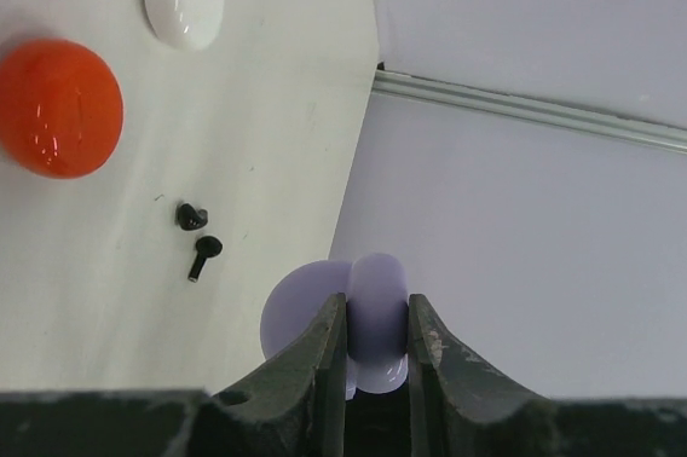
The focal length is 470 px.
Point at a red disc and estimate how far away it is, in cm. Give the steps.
Position in the image: (56, 96)
Edge pixels: (56, 40), (56, 177)
Apparent span = 177 − 40 = 137 px
Real span ≈ 4.6 cm
Depth = focal length × real span ÷ apparent span = 470 × 4.6 ÷ 137 = 15.8 cm
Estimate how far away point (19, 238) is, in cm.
17.6
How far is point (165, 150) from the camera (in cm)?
25.5
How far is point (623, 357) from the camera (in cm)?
77.3
